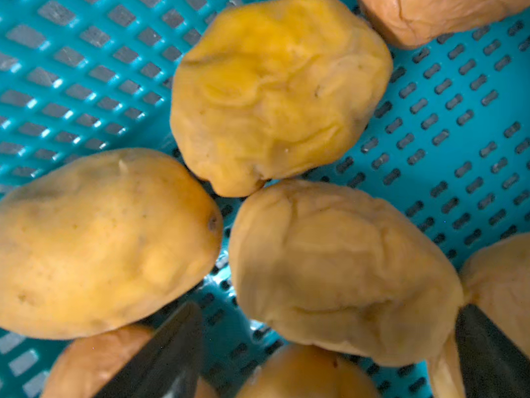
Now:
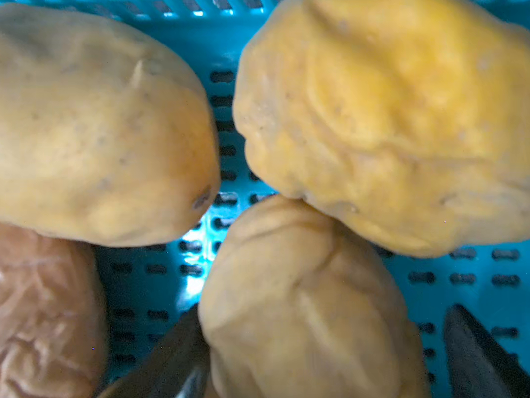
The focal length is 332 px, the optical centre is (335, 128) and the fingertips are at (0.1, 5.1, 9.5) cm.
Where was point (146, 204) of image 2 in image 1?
[176, 241]
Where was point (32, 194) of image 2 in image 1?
[99, 277]
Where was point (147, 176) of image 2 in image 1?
[166, 218]
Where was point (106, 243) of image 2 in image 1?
[167, 295]
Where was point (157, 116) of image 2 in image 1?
[150, 179]
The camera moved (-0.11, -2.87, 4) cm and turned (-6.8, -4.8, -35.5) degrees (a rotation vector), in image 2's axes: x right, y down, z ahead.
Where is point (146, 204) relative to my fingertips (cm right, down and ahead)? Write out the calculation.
Match in image 1: (176, 241)
Lens distortion: small
With the camera's turn undone = (176, 241) rotated by (6.8, 4.8, 35.5) degrees = (187, 100)
Shift in y = 100 - 204 = -104 px
Pixels from centre = 100 - 128 = -28 px
Depth = (focal length * move down - pixels from centre * move ahead) / shift = (332 * (-2.87) - (-28) * 4) / (-104) = (-952.84 - (-112)) / (-104) = -840.84 / (-104) = 8.1 cm
Right of the camera: about -4.6 cm
Down from the camera: about 1.7 cm
From the fingertips = (right, down, depth) - fingertips = (-4.6, 1.7, 8.1) - (0.1, 5.1, 9.5) = (-4.7, -3.4, -1.4) cm
Between the fingers? no
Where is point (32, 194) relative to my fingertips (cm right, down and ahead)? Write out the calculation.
Match in image 1: (99, 277)
Lens distortion: small
With the camera's turn undone = (99, 277) rotated by (6.8, 4.8, 35.5) degrees = (114, 86)
Shift in y = 86 - 194 = -108 px
Pixels from centre = 86 - 128 = -42 px
Depth = (focal length * move down - pixels from centre * move ahead) / shift = (332 * (-2.87) - (-42) * 4) / (-108) = (-952.84 - (-168)) / (-108) = -784.84 / (-108) = 7.3 cm
Right of the camera: about -6.6 cm
Down from the camera: about 1.3 cm
From the fingertips = (right, down, depth) - fingertips = (-6.6, 1.3, 7.3) - (0.1, 5.1, 9.5) = (-6.7, -3.8, -2.2) cm
Between the fingers? no
